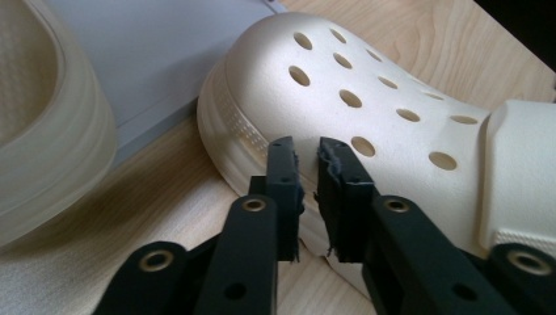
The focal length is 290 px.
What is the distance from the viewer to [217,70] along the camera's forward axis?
4.57 inches

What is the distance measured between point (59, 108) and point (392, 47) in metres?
0.26

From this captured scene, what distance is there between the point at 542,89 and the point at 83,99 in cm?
43.7

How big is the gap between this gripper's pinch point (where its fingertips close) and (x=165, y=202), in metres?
0.07

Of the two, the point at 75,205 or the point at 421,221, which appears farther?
the point at 75,205

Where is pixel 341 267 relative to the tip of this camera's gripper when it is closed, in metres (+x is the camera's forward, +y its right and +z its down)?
(0.034, 0.023, 0.054)

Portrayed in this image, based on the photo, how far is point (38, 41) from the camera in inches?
3.46

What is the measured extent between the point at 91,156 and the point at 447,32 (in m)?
0.35

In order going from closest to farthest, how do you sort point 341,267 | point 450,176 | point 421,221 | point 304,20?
point 421,221 → point 450,176 → point 304,20 → point 341,267

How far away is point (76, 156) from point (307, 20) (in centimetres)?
9.6

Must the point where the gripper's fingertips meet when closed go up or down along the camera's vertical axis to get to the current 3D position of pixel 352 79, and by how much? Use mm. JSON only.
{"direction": "up", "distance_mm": 31}

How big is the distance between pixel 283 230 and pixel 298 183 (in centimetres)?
1.3

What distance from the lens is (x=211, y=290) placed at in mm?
48

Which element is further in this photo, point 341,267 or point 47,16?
point 341,267

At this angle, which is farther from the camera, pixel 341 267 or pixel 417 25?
pixel 417 25

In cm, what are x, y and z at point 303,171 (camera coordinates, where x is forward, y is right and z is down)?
(9.7, 0.9, 0.5)

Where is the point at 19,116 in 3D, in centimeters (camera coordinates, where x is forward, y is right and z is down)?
(9.2, -8.4, -1.3)

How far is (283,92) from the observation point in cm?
9.4

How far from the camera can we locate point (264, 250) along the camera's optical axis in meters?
0.06

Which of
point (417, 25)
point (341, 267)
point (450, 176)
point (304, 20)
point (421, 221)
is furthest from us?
point (417, 25)

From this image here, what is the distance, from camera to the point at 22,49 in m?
0.09

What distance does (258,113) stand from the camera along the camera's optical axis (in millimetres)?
96

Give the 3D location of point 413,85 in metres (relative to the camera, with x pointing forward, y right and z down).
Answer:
(0.118, 0.056, -0.030)

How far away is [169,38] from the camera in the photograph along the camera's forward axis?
0.17 m

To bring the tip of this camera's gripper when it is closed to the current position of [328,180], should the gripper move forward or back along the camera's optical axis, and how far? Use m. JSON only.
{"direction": "back", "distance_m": 0.030}

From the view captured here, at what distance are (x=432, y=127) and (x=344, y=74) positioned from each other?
3.6cm

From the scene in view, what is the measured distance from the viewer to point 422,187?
8.8 cm
